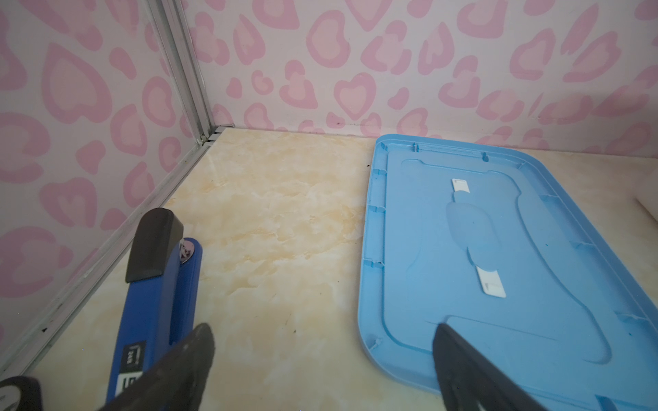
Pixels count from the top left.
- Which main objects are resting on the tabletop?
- A stapler and a blue plastic tray or lid
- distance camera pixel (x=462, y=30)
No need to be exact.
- 0.34 m
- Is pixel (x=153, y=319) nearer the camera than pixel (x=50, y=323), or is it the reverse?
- Pixel (x=153, y=319)
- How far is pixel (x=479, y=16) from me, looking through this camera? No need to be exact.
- 0.33 m
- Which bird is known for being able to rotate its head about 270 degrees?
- The owl
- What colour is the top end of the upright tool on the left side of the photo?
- Black
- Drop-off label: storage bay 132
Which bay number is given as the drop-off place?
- Bay 132
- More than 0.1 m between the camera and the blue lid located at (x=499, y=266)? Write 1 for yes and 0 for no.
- 1
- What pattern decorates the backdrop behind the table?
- It is covered in pink hearts on a paler pink background.
